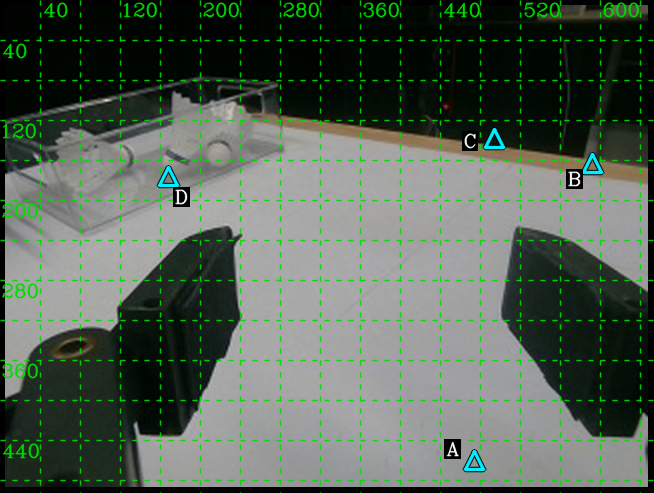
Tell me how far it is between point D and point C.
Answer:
approximately 63.3 in
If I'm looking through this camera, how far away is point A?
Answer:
approximately 6.7 in
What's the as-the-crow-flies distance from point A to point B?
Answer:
approximately 15.7 in
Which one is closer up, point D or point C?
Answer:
point D
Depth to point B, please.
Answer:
approximately 17.8 in
